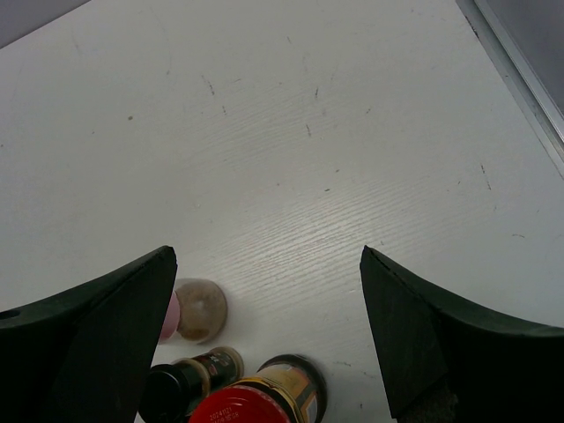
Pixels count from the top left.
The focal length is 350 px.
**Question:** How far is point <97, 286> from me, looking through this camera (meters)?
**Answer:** 0.096m

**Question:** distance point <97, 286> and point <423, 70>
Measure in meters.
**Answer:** 0.355m

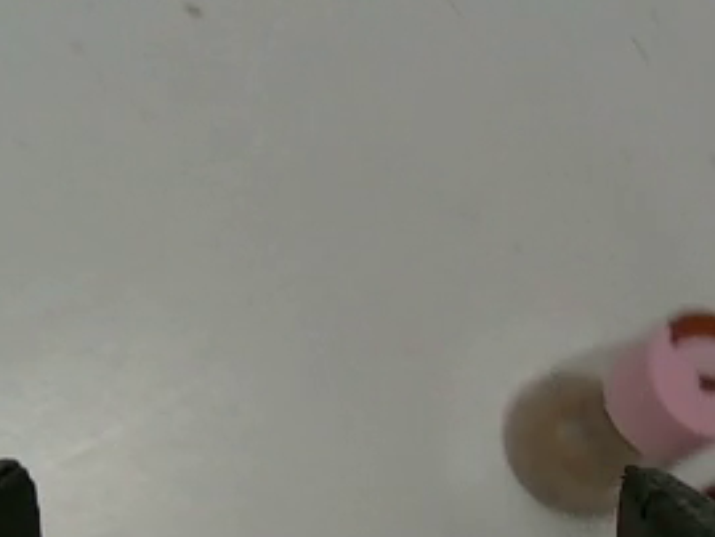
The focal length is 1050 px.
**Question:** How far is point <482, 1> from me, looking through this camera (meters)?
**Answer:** 0.528m

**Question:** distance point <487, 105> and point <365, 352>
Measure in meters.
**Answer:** 0.143m

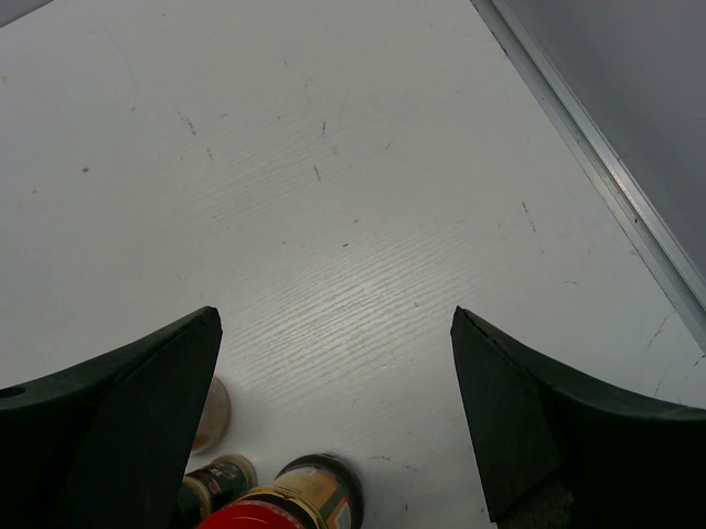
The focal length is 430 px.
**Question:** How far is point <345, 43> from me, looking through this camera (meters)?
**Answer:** 0.390m

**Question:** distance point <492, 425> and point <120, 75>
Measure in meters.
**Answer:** 0.476m

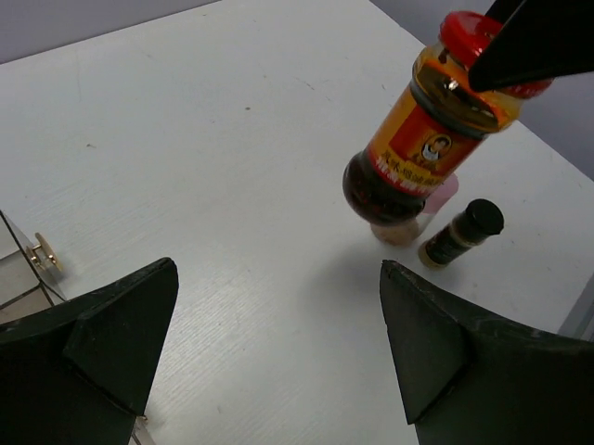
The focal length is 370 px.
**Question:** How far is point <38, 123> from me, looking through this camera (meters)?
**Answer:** 0.426m

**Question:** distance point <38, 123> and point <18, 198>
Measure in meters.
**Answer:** 0.104m

